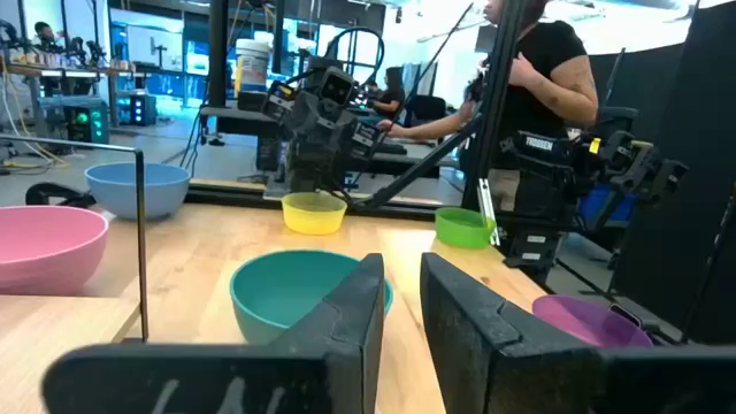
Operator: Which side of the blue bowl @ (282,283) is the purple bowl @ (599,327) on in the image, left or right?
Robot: right
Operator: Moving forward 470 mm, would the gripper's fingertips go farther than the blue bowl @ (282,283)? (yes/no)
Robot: yes
